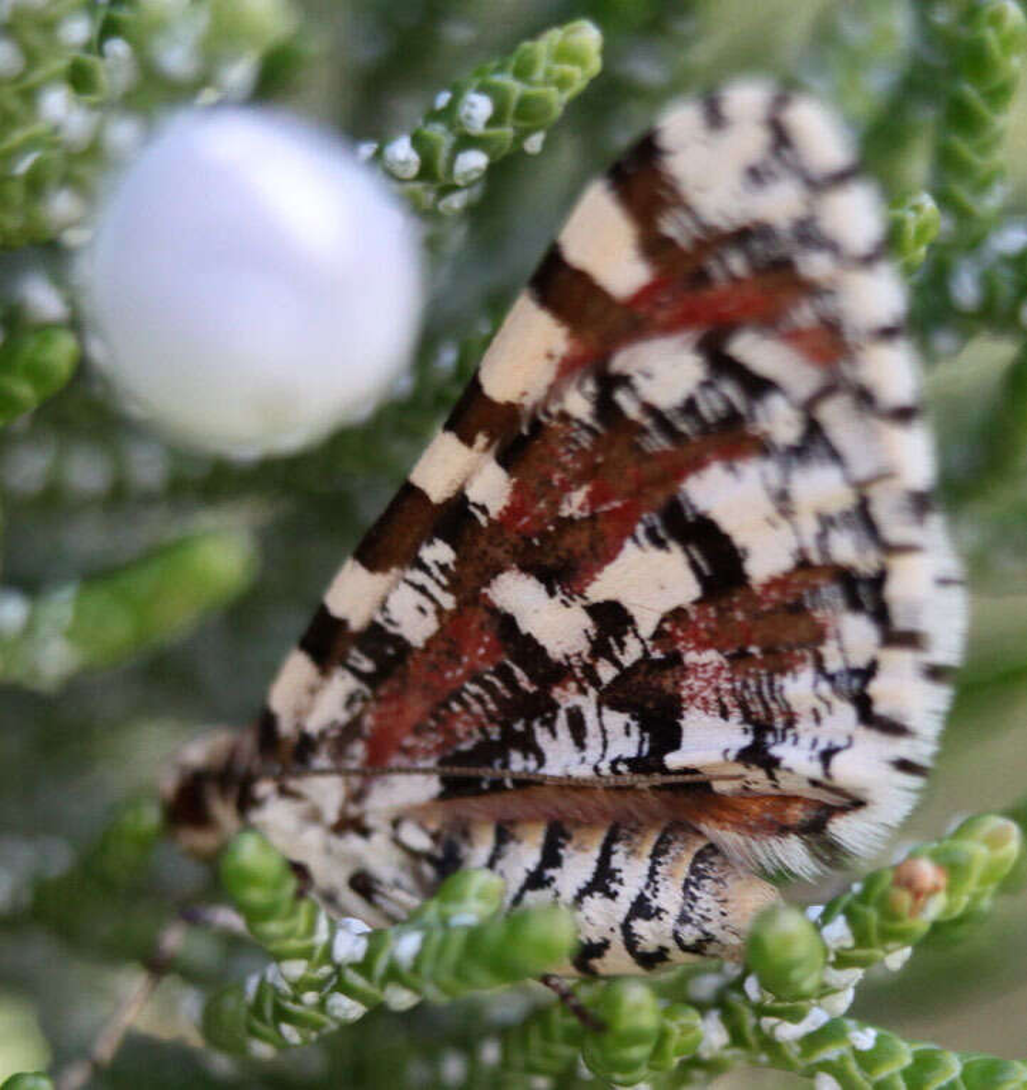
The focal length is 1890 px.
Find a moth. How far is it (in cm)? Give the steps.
Location: (638, 574)
Endpoints: (375, 924), (859, 175)
Span in pixels = √((859 - 375)² + (924 - 175)²) = 892 px
Physical span ≈ 1.9 cm
Depth = focal length × physical span / span in pixels = 1890 × 1.9 / 892 = 4.0 cm
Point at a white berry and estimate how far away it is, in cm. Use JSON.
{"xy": [252, 284], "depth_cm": 3.1}
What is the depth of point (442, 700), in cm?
4.6
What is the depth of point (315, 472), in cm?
5.3
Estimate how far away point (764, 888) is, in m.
0.043
